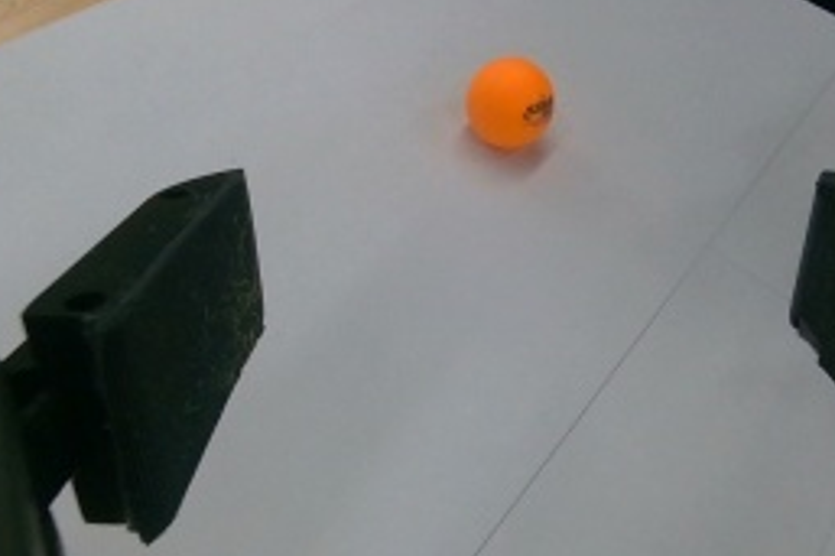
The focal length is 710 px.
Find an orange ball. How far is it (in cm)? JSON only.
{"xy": [511, 99], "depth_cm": 30.2}
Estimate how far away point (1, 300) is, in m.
0.24
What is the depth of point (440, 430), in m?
0.24
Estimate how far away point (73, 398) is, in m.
0.07
